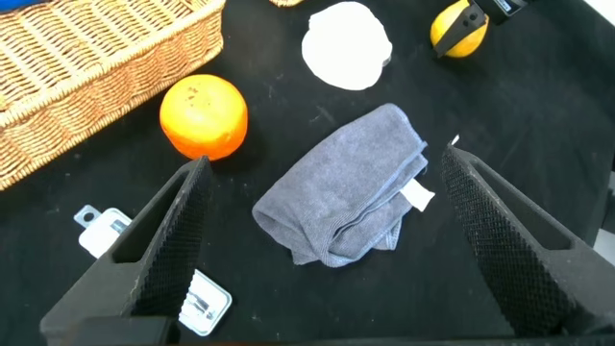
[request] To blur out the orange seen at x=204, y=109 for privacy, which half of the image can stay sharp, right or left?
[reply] right
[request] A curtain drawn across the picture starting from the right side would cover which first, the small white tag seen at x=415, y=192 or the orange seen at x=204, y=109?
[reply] the small white tag
